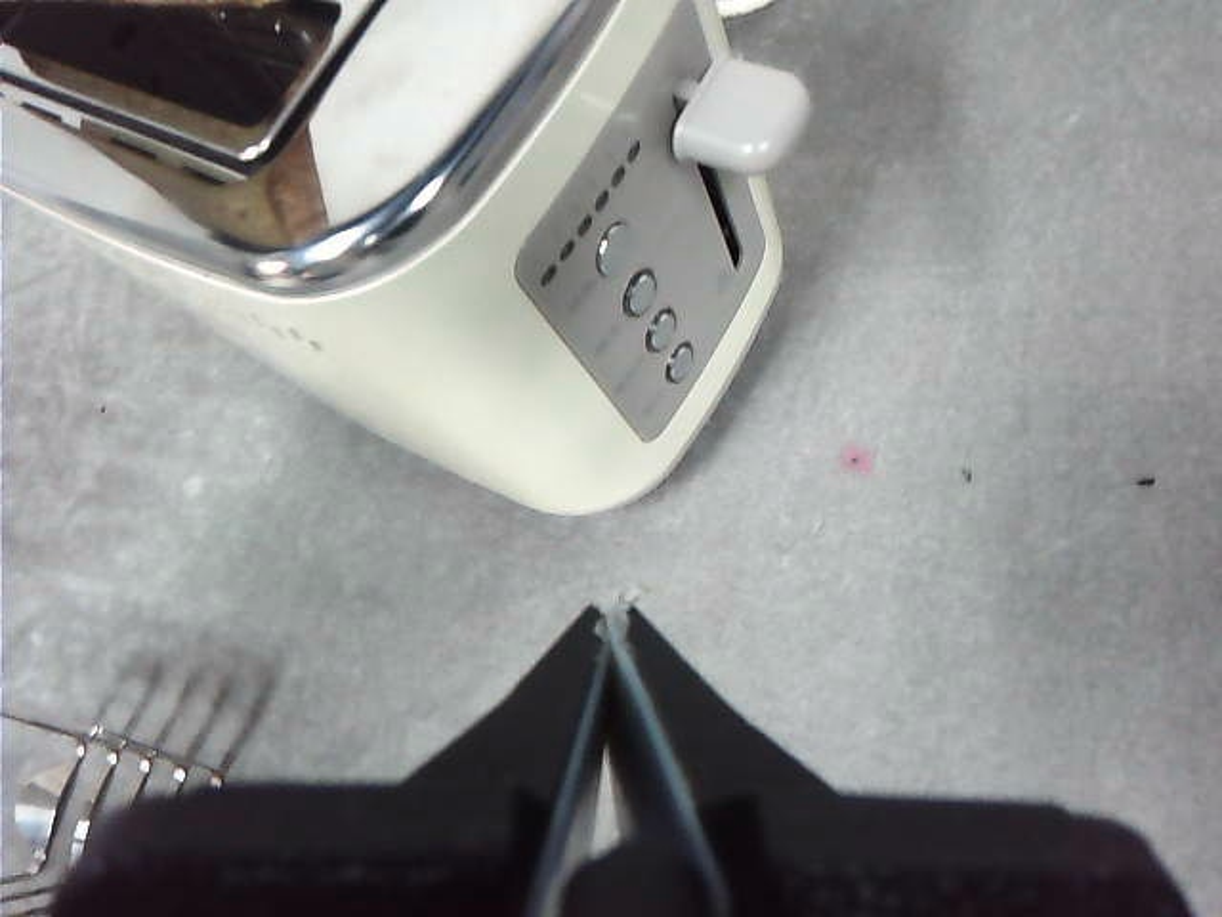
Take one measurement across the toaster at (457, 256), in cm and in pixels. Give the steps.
Physical span ≈ 20.8 cm
Edges: (107, 256), (779, 256)
Apparent span = 779 - 107 = 672 px
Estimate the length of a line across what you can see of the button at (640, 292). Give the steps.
Physical span ≈ 1.4 cm
Edges: (632, 316), (648, 269)
Apparent span = sqrt((648 - 632)^2 + (316 - 269)^2) = 50 px
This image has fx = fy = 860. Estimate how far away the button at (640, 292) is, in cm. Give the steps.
Depth = focal length * physical span / apparent span = 860 * 1.4 / 50 = 24.1 cm
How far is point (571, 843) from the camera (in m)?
0.090
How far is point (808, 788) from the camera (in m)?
0.081
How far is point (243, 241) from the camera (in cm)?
18.3
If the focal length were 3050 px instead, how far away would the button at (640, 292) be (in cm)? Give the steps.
Depth = focal length * physical span / apparent span = 3050 * 1.4 / 50 = 85.4 cm
